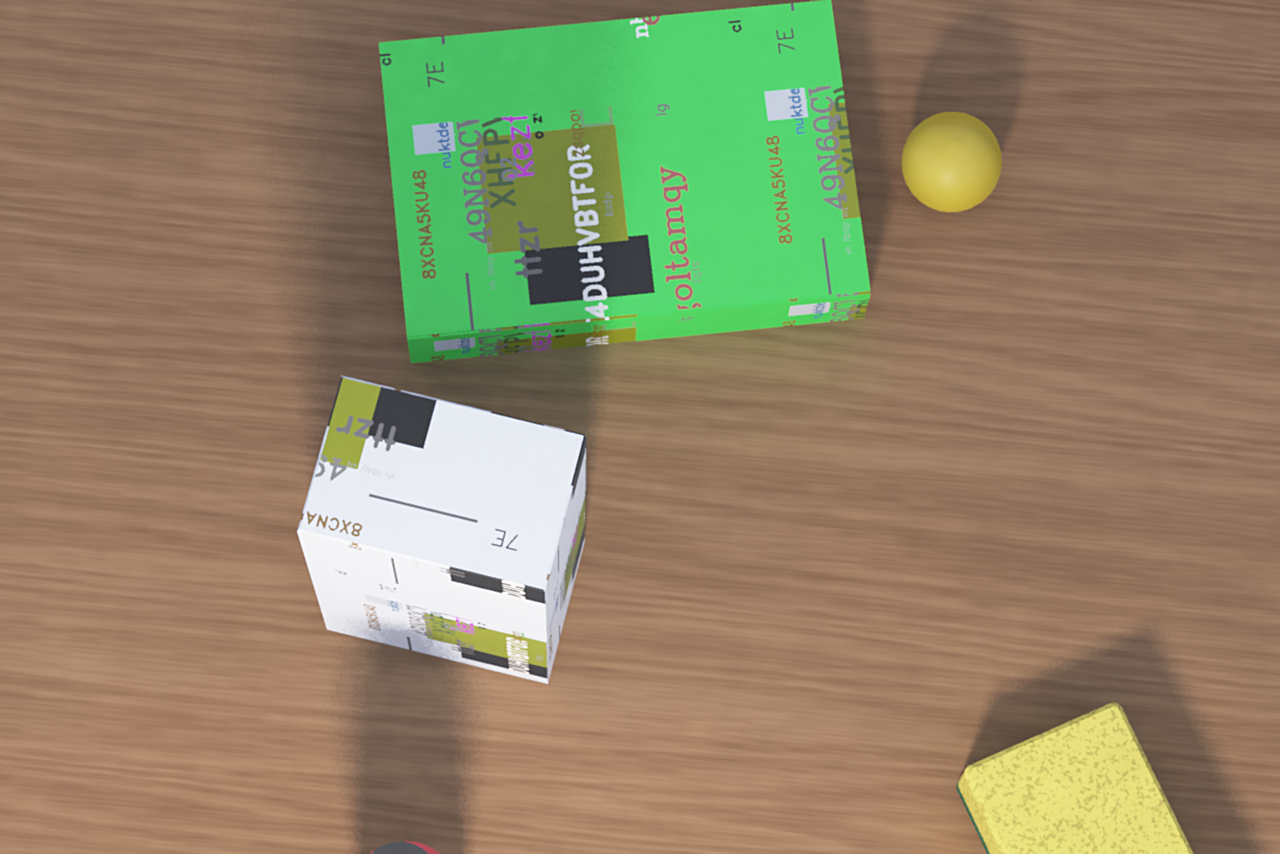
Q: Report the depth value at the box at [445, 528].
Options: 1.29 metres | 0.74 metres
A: 1.29 metres
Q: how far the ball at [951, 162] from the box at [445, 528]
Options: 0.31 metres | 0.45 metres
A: 0.31 metres
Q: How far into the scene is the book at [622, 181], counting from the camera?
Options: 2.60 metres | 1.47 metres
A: 1.47 metres
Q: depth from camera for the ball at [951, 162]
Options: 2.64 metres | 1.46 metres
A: 1.46 metres
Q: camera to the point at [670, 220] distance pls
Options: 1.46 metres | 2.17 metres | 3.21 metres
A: 1.46 metres
